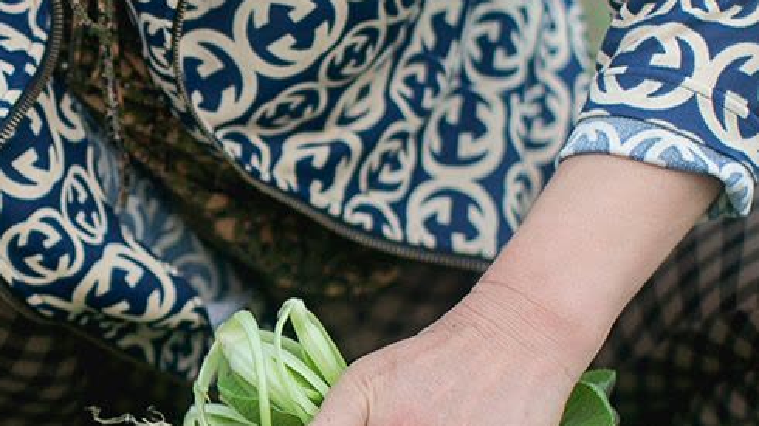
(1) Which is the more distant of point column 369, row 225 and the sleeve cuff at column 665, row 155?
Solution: My answer is point column 369, row 225.
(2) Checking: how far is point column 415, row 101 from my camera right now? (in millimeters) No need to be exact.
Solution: I'd estimate 1143 mm.
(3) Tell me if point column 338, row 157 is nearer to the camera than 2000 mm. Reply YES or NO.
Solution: YES
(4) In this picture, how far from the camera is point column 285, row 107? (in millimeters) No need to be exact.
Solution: It's 1088 mm away.
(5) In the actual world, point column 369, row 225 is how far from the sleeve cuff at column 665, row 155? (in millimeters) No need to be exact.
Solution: Close to 222 mm.
